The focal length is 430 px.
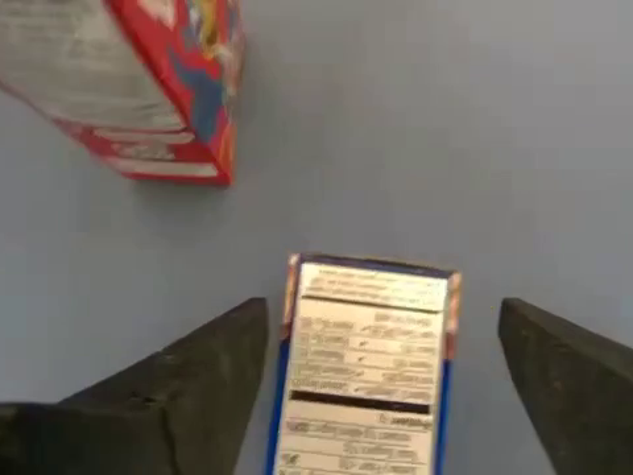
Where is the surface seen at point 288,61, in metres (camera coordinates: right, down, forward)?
(-0.012, -0.078, 0.192)

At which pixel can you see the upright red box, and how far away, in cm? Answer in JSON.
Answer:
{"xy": [147, 79], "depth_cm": 9.9}

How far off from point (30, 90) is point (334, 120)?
11.3 cm

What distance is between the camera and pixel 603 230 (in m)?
0.18

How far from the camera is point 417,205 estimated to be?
0.591 feet

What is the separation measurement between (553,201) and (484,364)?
7.7 centimetres

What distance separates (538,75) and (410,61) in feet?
0.20

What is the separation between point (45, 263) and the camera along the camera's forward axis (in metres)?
0.18

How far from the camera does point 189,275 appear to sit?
0.18 metres

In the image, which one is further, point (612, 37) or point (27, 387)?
point (612, 37)

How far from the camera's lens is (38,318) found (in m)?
0.17

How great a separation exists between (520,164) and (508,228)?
3.0 cm

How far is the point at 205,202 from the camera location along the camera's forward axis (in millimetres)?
182

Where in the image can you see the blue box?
(363,363)

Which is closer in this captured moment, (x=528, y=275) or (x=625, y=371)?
(x=625, y=371)

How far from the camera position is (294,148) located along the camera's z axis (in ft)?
0.61

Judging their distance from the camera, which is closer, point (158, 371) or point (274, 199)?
point (158, 371)

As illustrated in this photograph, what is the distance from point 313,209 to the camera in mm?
180

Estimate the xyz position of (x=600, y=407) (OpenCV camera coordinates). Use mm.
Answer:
(47, 28, 67)
